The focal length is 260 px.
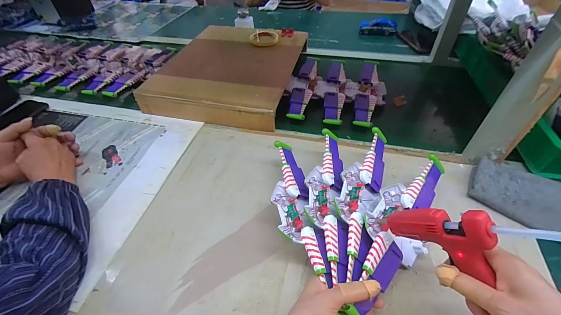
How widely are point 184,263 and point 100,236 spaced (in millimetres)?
163

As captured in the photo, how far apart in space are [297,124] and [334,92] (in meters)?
0.145

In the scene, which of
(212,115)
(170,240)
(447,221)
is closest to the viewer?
(447,221)

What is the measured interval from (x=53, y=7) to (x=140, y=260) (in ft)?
4.486

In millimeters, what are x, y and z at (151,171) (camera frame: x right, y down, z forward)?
(-267, 29, 544)

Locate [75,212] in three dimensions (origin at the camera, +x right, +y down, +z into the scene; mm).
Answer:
(-341, 92, 438)

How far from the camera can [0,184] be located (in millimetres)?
515

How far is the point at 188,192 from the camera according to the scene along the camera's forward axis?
50.4 centimetres

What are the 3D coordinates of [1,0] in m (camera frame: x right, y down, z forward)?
(-1.444, -0.811, 1.361)

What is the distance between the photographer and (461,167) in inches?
20.32

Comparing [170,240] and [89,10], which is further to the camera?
[89,10]

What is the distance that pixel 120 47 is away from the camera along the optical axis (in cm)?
93.6

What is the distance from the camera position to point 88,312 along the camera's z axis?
1.206 feet

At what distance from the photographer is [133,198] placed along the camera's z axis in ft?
1.635

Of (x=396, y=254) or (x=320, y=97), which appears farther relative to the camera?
(x=320, y=97)

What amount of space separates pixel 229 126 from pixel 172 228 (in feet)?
0.924

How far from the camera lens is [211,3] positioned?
2.197 meters

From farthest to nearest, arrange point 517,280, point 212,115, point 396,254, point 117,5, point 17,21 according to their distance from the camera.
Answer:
point 117,5 > point 17,21 > point 212,115 > point 396,254 > point 517,280

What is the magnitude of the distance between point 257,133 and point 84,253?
15.21 inches

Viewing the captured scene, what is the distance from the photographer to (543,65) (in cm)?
37.1

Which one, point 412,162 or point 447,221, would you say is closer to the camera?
point 447,221

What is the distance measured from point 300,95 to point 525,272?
0.539m

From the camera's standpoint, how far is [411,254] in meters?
0.400
